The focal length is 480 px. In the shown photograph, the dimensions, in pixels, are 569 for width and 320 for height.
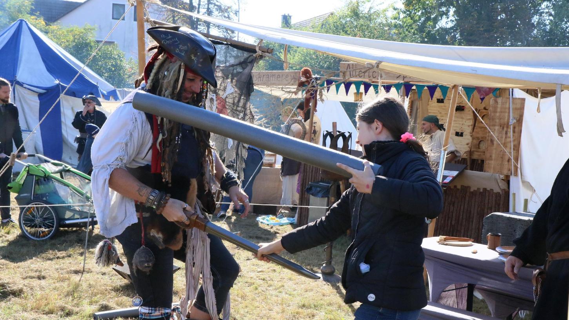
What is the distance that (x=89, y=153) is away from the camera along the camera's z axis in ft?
25.2

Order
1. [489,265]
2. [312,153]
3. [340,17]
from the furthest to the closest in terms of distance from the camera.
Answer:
[340,17], [489,265], [312,153]

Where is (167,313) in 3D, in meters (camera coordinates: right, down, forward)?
(-0.58, 0.75, 2.36)

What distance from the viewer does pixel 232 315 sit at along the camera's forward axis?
3979 millimetres

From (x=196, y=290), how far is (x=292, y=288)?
7.57 ft

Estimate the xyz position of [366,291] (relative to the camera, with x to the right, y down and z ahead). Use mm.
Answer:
(317, 513, 1864)

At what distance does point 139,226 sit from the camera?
2.34 meters

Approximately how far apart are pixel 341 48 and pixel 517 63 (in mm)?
1470

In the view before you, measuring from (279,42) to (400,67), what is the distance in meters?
1.21

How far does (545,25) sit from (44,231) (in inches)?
877

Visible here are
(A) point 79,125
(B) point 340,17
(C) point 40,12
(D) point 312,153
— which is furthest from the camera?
(C) point 40,12

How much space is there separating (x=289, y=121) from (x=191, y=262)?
4593 millimetres

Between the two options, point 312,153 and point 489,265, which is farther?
point 489,265

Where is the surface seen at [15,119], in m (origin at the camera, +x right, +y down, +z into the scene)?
(-3.68, -0.56, 6.57)

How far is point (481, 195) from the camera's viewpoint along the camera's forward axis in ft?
19.2

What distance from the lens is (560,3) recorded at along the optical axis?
2058 cm

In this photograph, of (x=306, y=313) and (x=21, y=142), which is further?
(x=21, y=142)

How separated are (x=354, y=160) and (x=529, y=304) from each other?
2499mm

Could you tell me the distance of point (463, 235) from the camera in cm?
585

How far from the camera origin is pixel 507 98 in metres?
5.92

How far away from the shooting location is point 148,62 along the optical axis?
7.77 ft

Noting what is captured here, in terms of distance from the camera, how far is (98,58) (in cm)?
3378

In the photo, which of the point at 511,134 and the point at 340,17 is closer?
the point at 511,134
